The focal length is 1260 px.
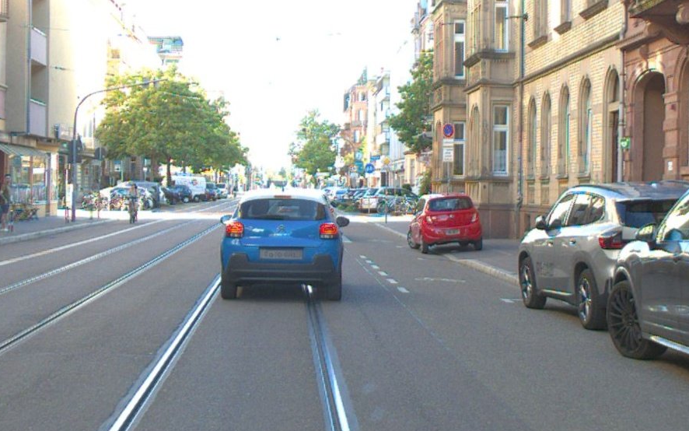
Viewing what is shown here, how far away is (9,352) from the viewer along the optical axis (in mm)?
11590

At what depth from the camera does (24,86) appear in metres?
48.0

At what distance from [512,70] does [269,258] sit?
77.2 ft

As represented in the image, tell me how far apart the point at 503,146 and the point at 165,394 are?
32.8 m

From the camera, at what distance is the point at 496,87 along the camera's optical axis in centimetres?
3879

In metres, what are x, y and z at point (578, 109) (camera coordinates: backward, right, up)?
(-30.70, 5.72, 2.46)

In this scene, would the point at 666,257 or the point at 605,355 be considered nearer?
the point at 666,257

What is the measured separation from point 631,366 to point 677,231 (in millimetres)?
1223

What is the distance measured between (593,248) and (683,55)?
935 centimetres

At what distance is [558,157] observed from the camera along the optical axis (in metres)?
33.1

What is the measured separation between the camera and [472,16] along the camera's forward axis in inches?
1628

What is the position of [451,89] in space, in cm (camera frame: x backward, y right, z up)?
(-4820, 409, 460)

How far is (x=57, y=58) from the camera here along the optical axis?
54.2 meters

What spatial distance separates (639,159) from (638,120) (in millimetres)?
769

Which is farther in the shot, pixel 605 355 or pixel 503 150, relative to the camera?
pixel 503 150

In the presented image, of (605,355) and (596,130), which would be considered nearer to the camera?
(605,355)

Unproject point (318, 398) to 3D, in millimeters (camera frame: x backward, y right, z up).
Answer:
(-9260, -191, -1283)

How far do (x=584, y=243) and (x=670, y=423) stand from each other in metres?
6.18

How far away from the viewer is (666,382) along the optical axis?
1037 cm

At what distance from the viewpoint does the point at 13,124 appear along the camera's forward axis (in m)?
48.0

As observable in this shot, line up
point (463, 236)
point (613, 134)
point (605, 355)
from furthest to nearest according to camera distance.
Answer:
1. point (463, 236)
2. point (613, 134)
3. point (605, 355)

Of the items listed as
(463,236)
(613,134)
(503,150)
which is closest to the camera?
(613,134)

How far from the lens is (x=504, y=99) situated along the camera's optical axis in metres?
38.8
